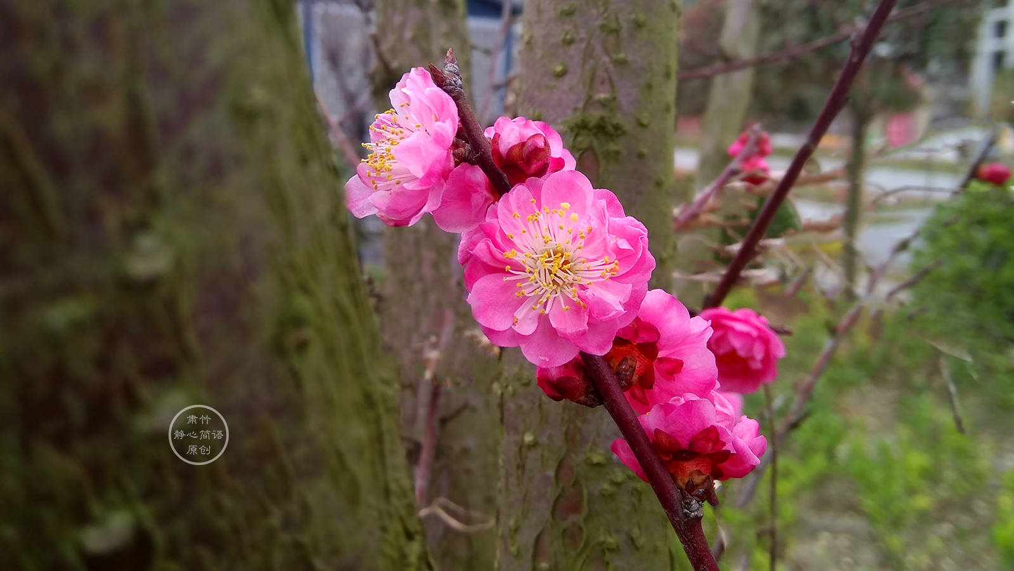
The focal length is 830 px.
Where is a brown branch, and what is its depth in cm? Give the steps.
Pixel: (596, 367)
Edge pixels: (433, 66), (709, 570)
Apparent span = sqrt((709 - 433)**2 + (570 - 66)**2) = 575 px
Actual span ~ 7.8 cm
Distance from the camera = focal length * actual span / apparent span = 830 * 7.8 / 575 = 11.3 cm
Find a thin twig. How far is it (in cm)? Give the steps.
Pixel: (430, 408)
Edge pixels: (418, 504), (444, 309)
Apparent span = sqrt((444 - 418)**2 + (504 - 309)**2) = 197 px
Actual span ~ 6.1 cm
Distance from the camera = focal length * actual span / apparent span = 830 * 6.1 / 197 = 25.7 cm
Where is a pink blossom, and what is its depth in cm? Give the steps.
Pixel: (557, 268)
Edge pixels: (494, 341), (616, 197)
Apparent span = sqrt((616 - 494)**2 + (341 - 197)**2) = 189 px
Actual span ~ 2.5 cm
Distance from the camera = focal length * actual span / apparent span = 830 * 2.5 / 189 = 11.0 cm
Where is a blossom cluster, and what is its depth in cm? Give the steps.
Pixel: (574, 278)
Edge pixels: (379, 114), (763, 449)
Apparent span = sqrt((763 - 379)**2 + (449 - 114)**2) = 510 px
Actual span ~ 7.0 cm
Distance from the camera = focal length * actual span / apparent span = 830 * 7.0 / 510 = 11.4 cm
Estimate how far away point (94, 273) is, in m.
0.078
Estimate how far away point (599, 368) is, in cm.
11.2
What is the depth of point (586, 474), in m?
0.161
